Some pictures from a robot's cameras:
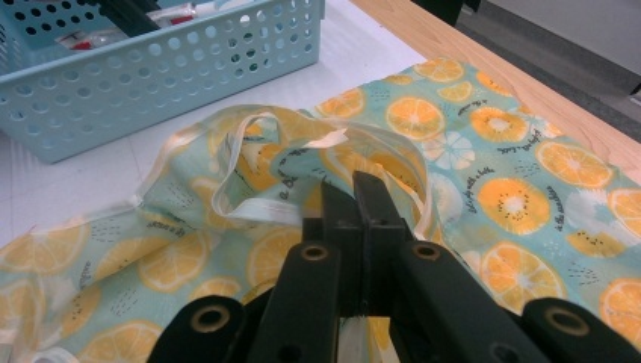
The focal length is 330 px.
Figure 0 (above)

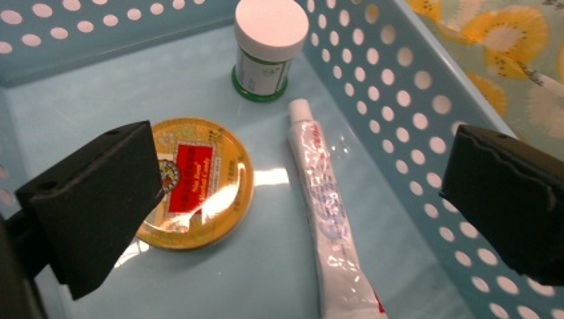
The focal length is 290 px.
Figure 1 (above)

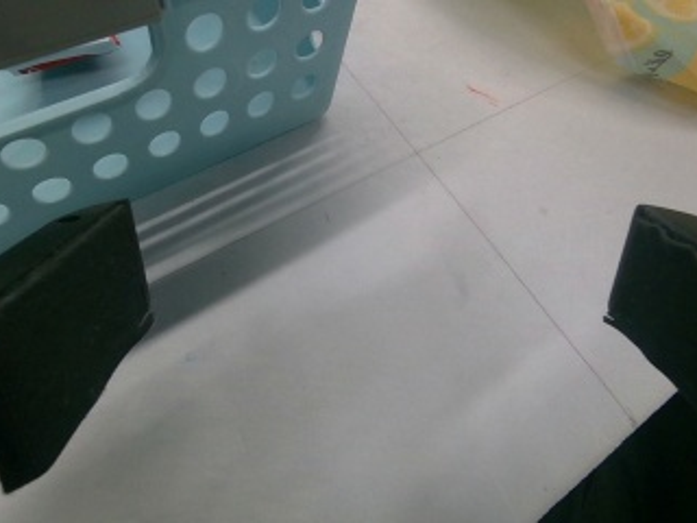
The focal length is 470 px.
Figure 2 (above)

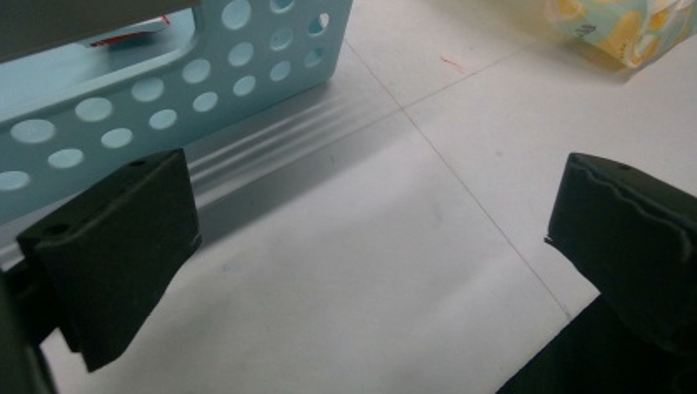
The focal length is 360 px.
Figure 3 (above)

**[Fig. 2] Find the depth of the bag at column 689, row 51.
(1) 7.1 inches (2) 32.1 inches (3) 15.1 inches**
1

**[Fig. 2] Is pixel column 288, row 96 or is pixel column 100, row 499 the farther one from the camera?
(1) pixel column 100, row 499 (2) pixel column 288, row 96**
2

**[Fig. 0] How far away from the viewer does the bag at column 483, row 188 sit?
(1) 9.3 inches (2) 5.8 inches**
1

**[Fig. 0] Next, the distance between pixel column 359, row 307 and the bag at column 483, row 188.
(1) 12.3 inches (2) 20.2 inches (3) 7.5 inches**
3

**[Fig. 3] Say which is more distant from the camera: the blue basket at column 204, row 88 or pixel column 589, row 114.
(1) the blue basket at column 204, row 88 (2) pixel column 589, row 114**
2

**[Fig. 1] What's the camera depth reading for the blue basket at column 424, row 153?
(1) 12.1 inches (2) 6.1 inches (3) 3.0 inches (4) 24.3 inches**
2

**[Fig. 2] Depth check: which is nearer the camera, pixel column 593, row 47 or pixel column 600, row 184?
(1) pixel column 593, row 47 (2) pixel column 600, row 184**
2

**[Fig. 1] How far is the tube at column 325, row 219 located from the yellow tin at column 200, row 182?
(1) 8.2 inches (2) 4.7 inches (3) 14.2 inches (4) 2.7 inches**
4

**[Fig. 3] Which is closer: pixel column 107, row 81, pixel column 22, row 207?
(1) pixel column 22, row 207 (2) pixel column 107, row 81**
2

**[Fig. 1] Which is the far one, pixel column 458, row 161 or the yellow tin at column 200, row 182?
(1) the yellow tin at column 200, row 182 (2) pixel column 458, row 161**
1

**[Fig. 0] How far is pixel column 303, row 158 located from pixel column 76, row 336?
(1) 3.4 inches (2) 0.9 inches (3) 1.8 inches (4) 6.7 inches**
4

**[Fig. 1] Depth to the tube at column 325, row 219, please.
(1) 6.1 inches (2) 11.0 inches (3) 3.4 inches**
1

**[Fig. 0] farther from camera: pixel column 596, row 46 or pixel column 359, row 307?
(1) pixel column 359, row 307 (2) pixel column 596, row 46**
2

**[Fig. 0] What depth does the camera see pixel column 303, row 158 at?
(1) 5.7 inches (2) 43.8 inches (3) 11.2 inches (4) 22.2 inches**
1

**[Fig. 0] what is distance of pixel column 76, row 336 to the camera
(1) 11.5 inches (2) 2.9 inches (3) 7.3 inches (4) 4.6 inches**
3

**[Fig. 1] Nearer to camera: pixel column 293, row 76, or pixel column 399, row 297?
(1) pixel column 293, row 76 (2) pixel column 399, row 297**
2

